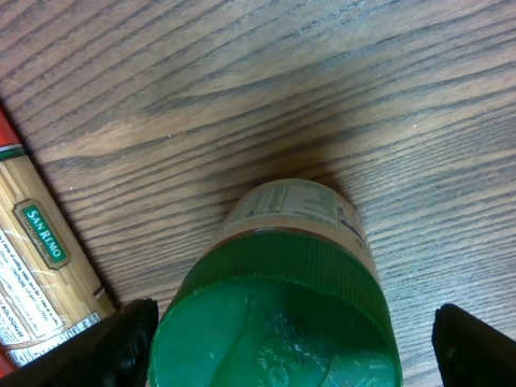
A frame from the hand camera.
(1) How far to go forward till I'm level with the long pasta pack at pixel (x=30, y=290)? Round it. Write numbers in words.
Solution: five centimetres
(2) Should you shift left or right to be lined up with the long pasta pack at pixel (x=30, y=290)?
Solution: left
